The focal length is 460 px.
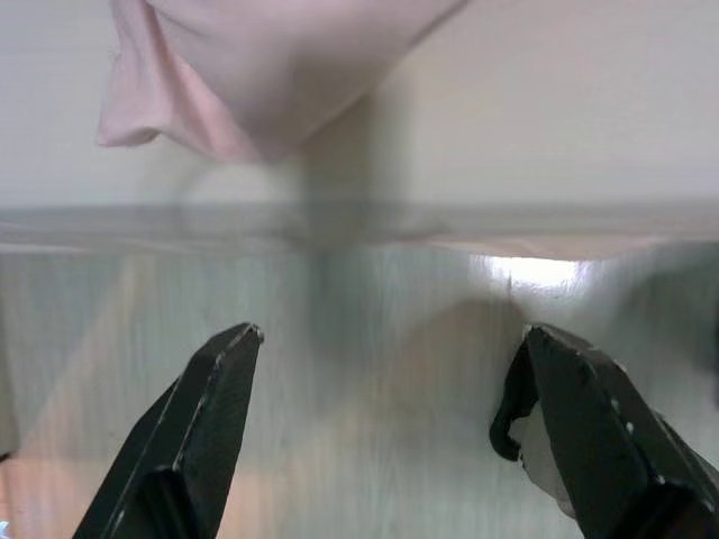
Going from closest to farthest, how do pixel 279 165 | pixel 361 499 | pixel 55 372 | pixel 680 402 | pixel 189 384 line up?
pixel 189 384
pixel 279 165
pixel 680 402
pixel 361 499
pixel 55 372

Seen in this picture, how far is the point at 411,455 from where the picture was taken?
0.691 m

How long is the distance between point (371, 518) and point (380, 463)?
94 millimetres

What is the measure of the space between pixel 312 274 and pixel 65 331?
501 millimetres

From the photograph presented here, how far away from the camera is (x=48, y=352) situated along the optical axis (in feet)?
2.764

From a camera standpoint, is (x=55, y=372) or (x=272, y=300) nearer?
(x=272, y=300)

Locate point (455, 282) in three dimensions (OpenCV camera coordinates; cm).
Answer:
(13.0, 2.0, 65.2)

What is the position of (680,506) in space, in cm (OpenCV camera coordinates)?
(4.4, 3.3, 6.4)

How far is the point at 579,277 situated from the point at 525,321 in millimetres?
93

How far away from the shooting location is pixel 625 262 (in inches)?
23.78

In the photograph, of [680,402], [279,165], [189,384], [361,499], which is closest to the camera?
[189,384]

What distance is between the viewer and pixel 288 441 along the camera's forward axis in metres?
0.731

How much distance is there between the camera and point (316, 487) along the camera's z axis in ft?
2.389

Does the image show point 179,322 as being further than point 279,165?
Yes

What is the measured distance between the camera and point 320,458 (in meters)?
0.722

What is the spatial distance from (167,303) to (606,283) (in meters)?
0.674

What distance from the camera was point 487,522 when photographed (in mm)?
678

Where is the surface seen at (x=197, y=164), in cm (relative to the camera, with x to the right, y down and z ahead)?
(-9.2, -5.7, 25.2)

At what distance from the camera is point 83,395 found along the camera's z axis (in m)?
0.833

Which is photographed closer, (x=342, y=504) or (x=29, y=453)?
(x=342, y=504)

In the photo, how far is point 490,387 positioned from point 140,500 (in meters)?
0.645

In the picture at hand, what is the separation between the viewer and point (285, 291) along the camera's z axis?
0.707 metres

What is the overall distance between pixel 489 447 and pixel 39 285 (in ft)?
2.731
